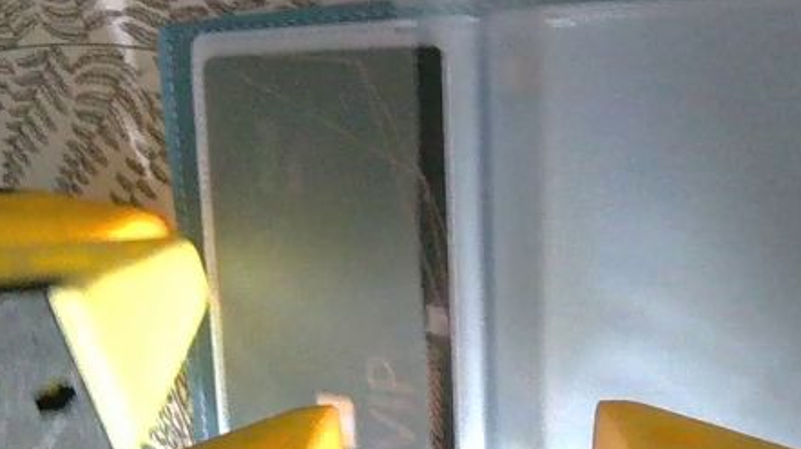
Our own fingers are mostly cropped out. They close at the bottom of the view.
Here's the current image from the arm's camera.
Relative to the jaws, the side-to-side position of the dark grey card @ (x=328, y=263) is 0.028 m to the left.
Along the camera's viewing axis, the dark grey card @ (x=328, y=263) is 0.146 m out.
